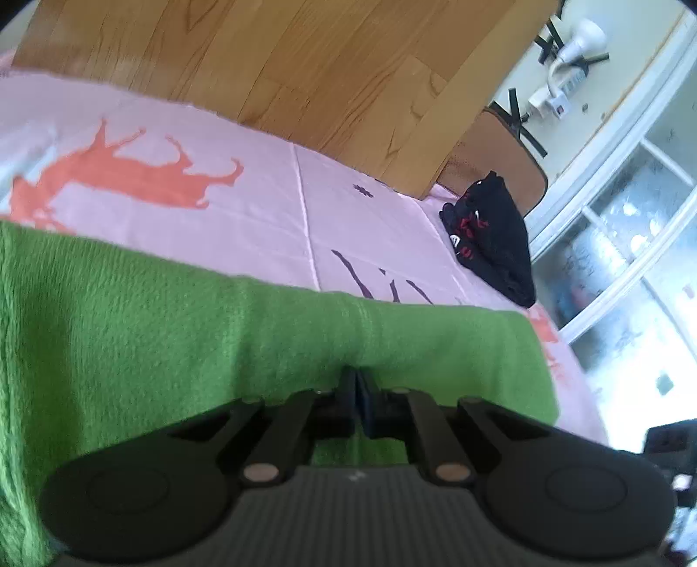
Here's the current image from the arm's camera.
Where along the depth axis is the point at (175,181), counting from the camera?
It's 0.193m away.
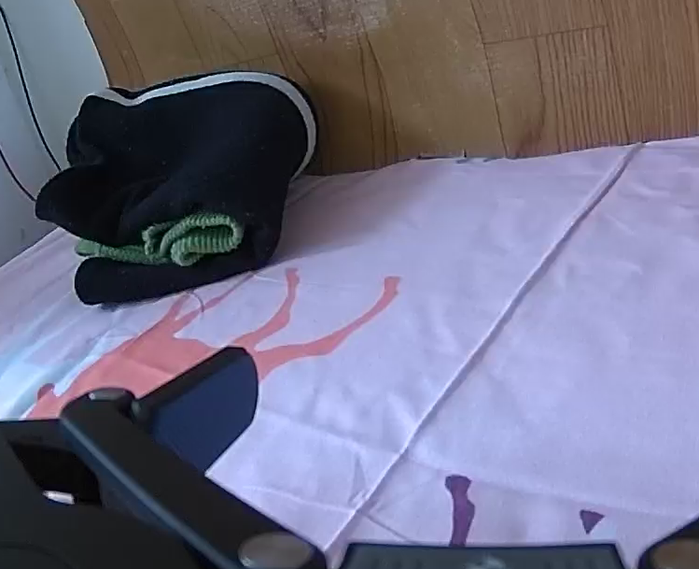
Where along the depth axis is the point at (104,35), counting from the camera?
It's 0.636m away.
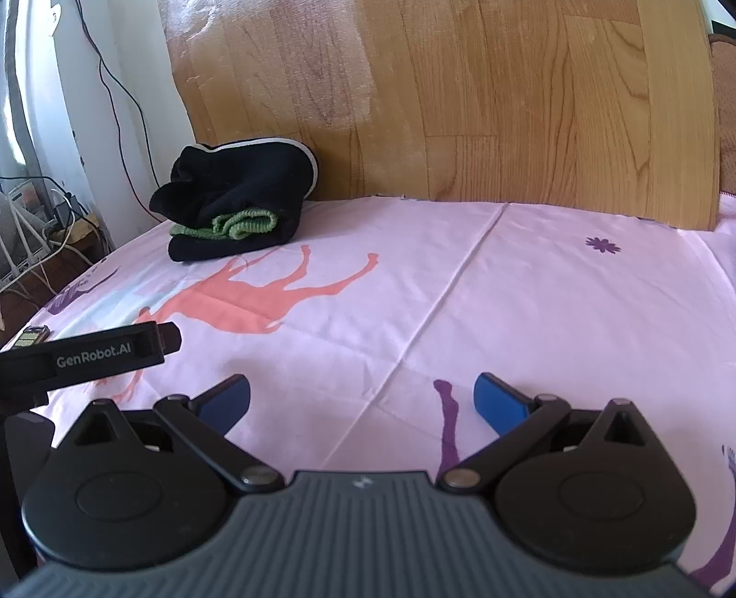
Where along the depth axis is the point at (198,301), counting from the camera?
It's 0.275m away.
